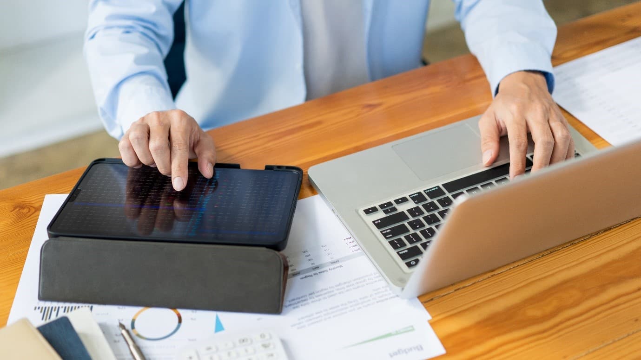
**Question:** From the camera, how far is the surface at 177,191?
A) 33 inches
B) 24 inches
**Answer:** A

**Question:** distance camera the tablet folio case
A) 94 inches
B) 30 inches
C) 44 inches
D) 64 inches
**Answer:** B

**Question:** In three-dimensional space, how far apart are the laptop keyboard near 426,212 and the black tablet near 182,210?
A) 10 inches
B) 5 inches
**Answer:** A

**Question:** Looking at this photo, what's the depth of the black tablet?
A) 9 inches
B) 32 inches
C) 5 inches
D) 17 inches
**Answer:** B

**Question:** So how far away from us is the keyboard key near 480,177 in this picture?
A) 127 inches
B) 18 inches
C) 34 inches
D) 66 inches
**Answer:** C

